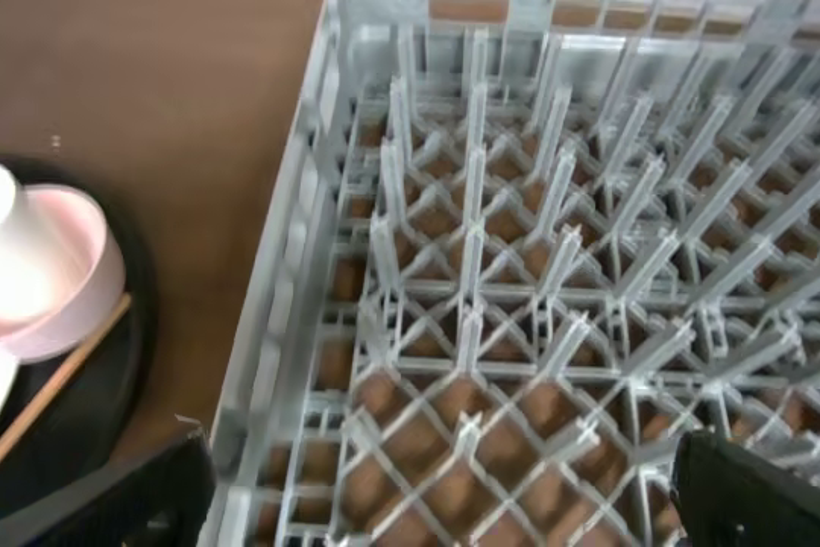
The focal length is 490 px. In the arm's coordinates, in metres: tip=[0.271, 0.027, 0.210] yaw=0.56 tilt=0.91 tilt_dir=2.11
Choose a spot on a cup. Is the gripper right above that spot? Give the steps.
Cup: pixel (26, 271)
Spot straight below the gripper: (438, 504)
Offset right in the image ≈ -0.249 m
Offset up in the image ≈ 0.122 m
Image right, in the arm's axes = (cos(yaw), sin(yaw)) = (cos(0.56), sin(0.56)) = (0.847, 0.531)
Image up, in the arm's axes = (-sin(yaw), cos(yaw)) = (-0.531, 0.847)
Move = offset right × image right + offset up × image up = -0.249 × (0.847, 0.531) + 0.122 × (-0.531, 0.847) = (-0.276, -0.029) m
Goal = tip + move = (0.271, 0.027) + (-0.276, -0.029) = (-0.005, -0.002) m
Distance to move = √((-0.276)² + (-0.029)²) = 0.278 m
Lined up (within 0.02 m)? 0.278 ≥ 0.02, so no
